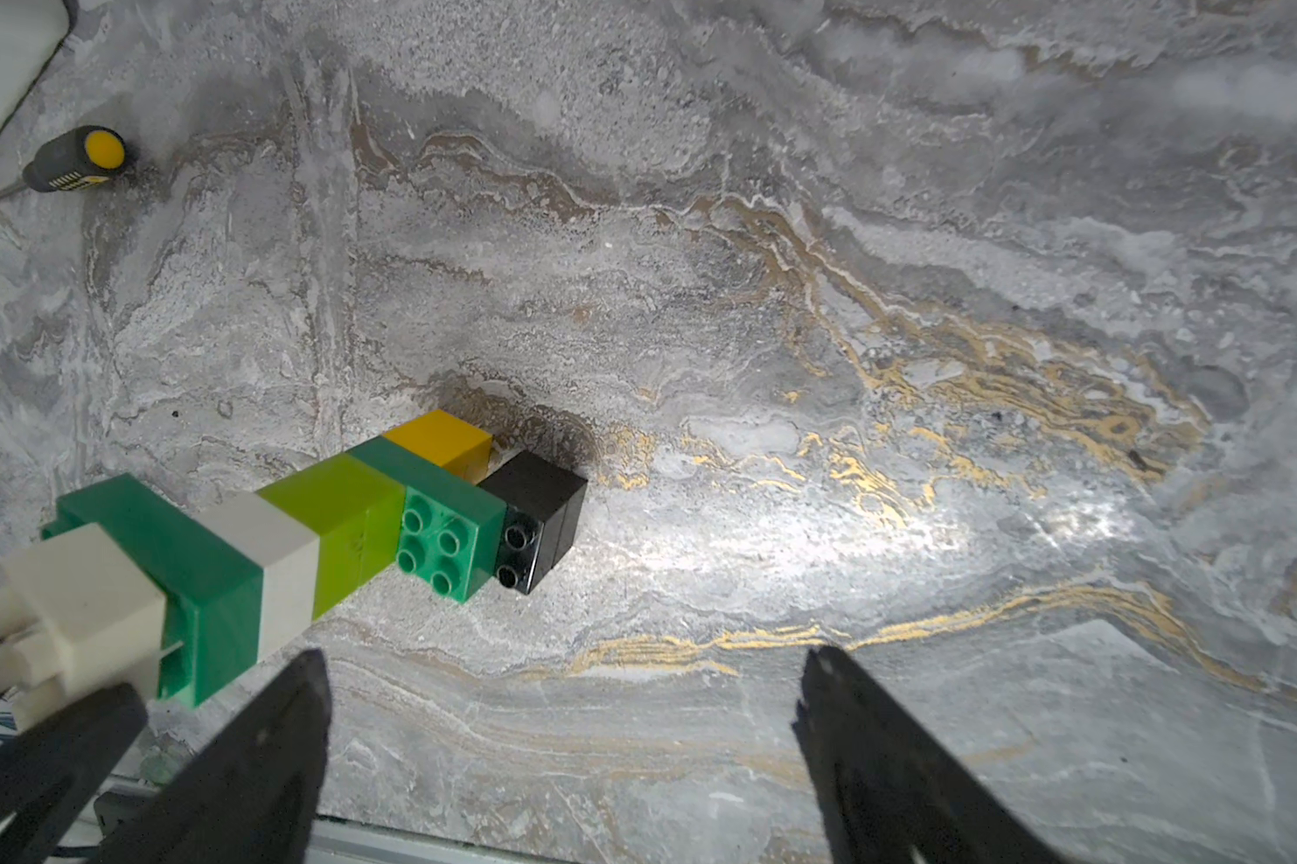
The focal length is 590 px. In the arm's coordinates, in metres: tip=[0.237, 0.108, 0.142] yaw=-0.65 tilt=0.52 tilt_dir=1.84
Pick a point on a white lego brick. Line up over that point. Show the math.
White lego brick: at (264, 533)
Going straight down, the gripper lands at: (731, 443)
Offset right in the picture: about -0.120 m
Offset up in the picture: about -0.014 m
Picture right, in the arm's axes = (cos(yaw), sin(yaw)) = (cos(-0.65), sin(-0.65)) = (0.796, -0.605)
Picture up, in the arm's axes = (-sin(yaw), cos(yaw)) = (0.605, 0.796)
Move = offset right * picture right + offset up * picture up = -0.120 * (0.796, -0.605) + (-0.014) * (0.605, 0.796) = (-0.104, 0.061) m
Target = tip + move = (0.237, 0.108) + (-0.104, 0.061) = (0.133, 0.169) m
Distance to move = sqrt((-0.104)^2 + 0.061^2) = 0.121 m
Lined up before moving (within 0.02 m)? 0.121 >= 0.02, so no
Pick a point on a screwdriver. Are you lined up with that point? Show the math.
Screwdriver: at (84, 158)
Going straight down, the gripper lands at: (731, 443)
Offset right in the picture: about -0.343 m
Offset up in the picture: about 0.110 m
Picture right, in the arm's axes = (cos(yaw), sin(yaw)) = (cos(-0.65), sin(-0.65)) = (0.796, -0.605)
Picture up, in the arm's axes = (-sin(yaw), cos(yaw)) = (0.605, 0.796)
Move = offset right * picture right + offset up * picture up = -0.343 * (0.796, -0.605) + 0.110 * (0.605, 0.796) = (-0.206, 0.295) m
Target = tip + move = (0.237, 0.108) + (-0.206, 0.295) = (0.031, 0.403) m
Distance to move = sqrt((-0.206)^2 + 0.295^2) = 0.360 m
Lined up (within 0.02 m)? 0.360 >= 0.02, so no
